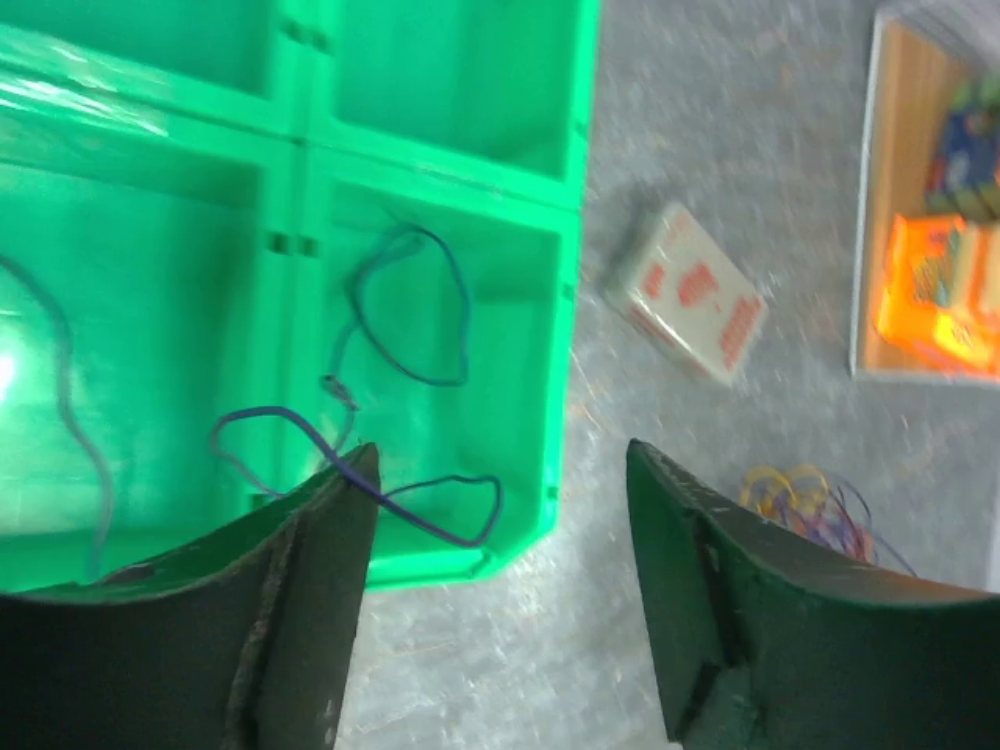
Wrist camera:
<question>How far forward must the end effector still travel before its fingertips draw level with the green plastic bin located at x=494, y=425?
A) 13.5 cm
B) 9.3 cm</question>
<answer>B</answer>
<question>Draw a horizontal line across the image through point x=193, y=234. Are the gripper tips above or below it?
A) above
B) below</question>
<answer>B</answer>
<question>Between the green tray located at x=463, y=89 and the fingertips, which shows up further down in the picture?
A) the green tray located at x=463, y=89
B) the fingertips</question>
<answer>B</answer>
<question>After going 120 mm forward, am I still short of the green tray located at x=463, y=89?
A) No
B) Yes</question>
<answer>B</answer>
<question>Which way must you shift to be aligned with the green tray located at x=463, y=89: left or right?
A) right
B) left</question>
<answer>B</answer>
